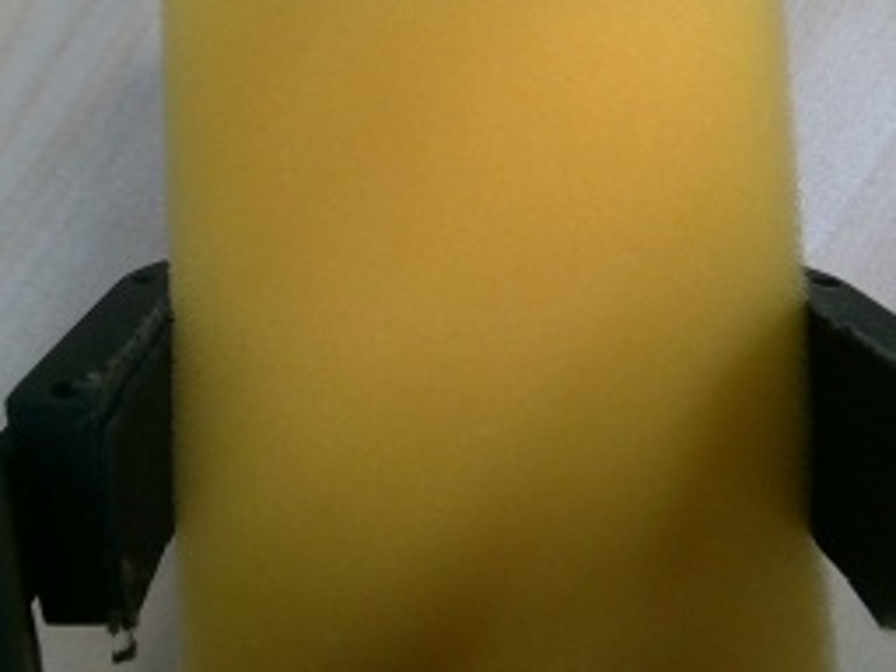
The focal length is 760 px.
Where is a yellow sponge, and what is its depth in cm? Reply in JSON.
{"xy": [484, 232], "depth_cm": 7.7}
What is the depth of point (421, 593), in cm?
7.7
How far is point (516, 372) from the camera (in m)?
0.077
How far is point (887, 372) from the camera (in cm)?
7.2
